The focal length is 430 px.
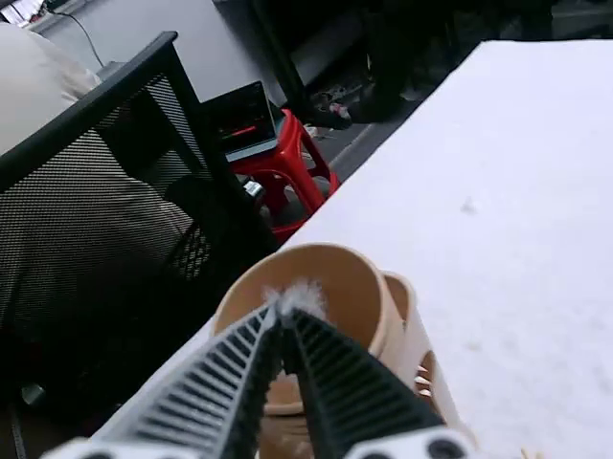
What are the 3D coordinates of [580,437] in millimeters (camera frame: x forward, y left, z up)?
(232, -152, -114)

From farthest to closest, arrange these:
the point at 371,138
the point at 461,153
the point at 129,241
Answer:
the point at 371,138
the point at 129,241
the point at 461,153

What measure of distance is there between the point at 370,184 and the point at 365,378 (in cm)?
33.7

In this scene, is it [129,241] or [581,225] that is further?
[129,241]

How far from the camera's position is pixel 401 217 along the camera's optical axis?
376 millimetres

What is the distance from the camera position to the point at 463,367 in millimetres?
278

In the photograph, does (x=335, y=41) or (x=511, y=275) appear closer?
(x=511, y=275)

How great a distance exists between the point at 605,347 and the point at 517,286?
61mm

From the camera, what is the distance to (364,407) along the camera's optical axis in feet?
0.286

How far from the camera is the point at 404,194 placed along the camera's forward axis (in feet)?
1.290

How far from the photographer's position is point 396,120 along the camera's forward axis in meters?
1.570

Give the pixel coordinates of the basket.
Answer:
[407,325]

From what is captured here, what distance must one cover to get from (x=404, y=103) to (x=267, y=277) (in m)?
1.536

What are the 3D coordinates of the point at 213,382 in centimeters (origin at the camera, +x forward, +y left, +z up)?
(9.3, 1.8, -3.4)

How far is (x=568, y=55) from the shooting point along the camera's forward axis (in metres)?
0.430

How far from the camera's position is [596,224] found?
0.305 meters

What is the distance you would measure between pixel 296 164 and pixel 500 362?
81.9cm

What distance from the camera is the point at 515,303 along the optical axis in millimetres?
291
